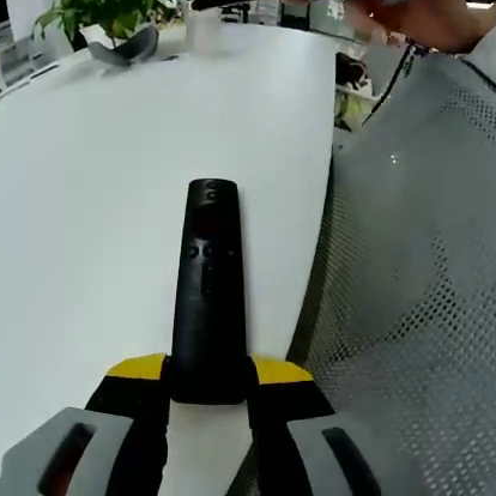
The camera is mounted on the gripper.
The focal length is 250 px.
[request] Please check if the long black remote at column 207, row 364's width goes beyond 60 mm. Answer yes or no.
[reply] No.
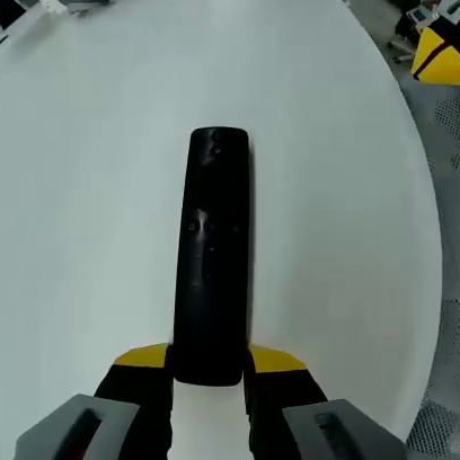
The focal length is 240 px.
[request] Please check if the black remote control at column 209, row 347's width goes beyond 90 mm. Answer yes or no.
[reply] No.
